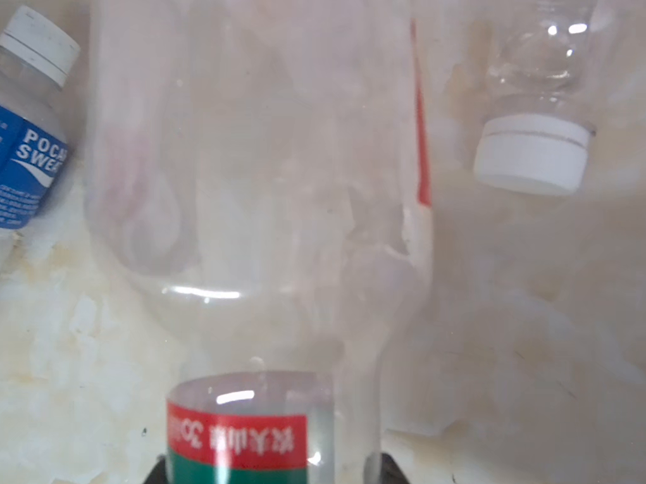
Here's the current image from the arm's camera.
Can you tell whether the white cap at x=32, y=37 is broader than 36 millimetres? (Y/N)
N
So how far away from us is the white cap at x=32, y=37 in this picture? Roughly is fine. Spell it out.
One hundred ninety-three millimetres
